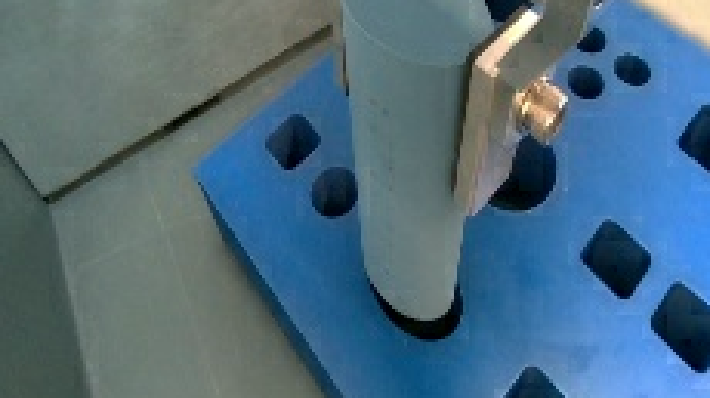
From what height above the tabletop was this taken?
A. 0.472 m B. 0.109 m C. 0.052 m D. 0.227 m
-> D
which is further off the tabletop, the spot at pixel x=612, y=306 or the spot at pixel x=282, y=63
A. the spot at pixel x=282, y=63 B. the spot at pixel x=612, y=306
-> B
